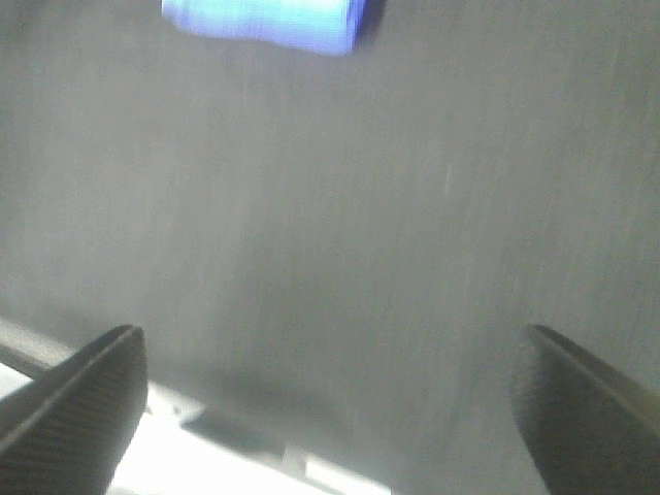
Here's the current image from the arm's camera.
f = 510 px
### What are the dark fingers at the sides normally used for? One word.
Gripping

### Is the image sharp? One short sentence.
No, the image is blurry.

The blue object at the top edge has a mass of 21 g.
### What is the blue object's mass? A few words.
21 g

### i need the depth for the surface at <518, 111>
Approximately 39.7 cm.

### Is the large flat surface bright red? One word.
No

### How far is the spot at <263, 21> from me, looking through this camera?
Approximately 44.0 cm.

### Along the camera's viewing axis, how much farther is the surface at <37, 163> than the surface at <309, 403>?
Approximately 9.1 cm.

